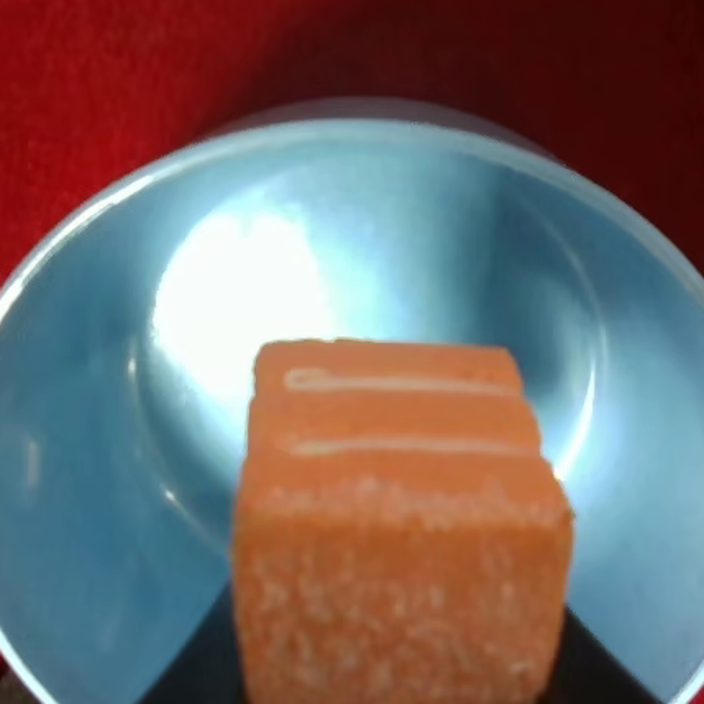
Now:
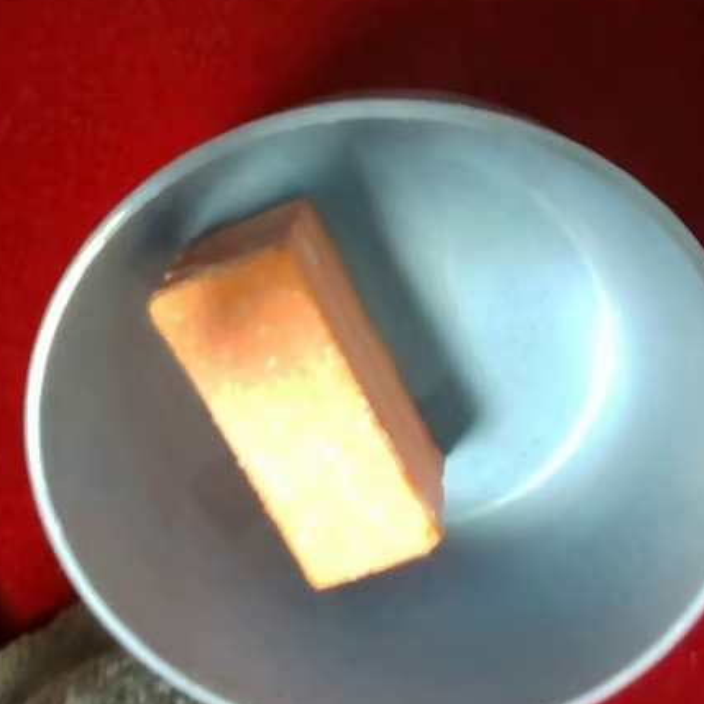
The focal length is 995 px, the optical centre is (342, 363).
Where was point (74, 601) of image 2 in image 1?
hidden
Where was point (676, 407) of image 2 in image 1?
[670, 436]
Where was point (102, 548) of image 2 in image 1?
[37, 614]
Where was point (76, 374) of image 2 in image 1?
[0, 423]
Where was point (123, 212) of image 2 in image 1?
[40, 243]
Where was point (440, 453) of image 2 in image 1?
hidden
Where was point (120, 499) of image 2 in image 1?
[59, 556]
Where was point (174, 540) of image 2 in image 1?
[123, 595]
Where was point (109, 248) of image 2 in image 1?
[28, 283]
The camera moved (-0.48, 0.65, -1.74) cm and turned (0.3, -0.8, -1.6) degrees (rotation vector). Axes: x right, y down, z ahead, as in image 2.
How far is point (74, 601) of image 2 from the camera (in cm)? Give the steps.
In image 1: hidden, so can't triangulate
Depth by eye ≈ 24.1 cm
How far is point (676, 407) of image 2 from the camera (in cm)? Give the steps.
In image 1: (670, 436)
Lens distortion: small
Corrected for the turn = (670, 436) rotated by (-0.3, 0.8, 1.6) degrees = (683, 451)
Disparity in y = 451 - 407 = 44 px
Pixels from centre = 451 - 363 = 88 px
Depth = (focal length · move down - pixels from centre · move ahead) / disparity = (995 · 0.65 - 88 · (-1.74)) / 44 = (646.75 - (-153.12)) / 44 = 799.87 / 44 = 18.2 cm
